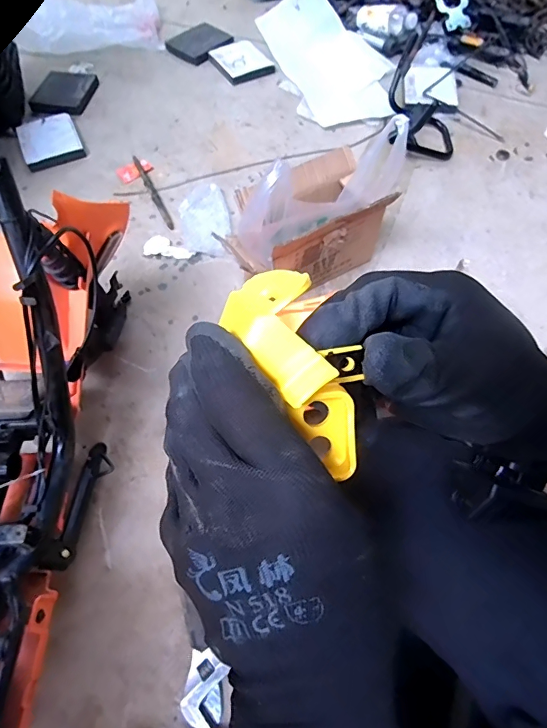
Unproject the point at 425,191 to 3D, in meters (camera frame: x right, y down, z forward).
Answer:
(0.407, -0.462, 1.127)

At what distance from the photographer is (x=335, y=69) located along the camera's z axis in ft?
4.84

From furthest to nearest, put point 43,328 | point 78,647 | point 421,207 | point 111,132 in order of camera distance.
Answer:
point 111,132 → point 421,207 → point 78,647 → point 43,328

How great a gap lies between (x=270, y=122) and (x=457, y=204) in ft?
2.00

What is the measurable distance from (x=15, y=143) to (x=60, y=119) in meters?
0.15

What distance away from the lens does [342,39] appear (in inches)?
57.82

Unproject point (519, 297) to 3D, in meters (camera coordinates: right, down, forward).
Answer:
(0.548, -0.149, 0.940)

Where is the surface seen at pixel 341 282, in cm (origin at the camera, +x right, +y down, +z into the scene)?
(15.8, -18.9, 97.9)

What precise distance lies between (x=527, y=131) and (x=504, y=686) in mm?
1454

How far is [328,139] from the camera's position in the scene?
1233mm

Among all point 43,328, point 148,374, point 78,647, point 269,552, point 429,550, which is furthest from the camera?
point 148,374

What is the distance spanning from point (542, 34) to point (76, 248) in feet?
6.13

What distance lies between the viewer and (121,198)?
44.29 inches

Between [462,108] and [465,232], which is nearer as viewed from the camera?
[465,232]

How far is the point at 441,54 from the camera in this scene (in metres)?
1.44

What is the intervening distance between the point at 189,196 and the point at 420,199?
0.61 meters

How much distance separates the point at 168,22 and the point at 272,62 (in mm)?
532

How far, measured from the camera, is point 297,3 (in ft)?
5.04

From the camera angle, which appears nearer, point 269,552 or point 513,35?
point 269,552

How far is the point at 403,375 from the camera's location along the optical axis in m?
0.16

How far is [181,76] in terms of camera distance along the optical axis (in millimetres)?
1403

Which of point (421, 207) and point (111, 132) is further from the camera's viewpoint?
point (111, 132)

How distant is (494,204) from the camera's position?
43.63 inches
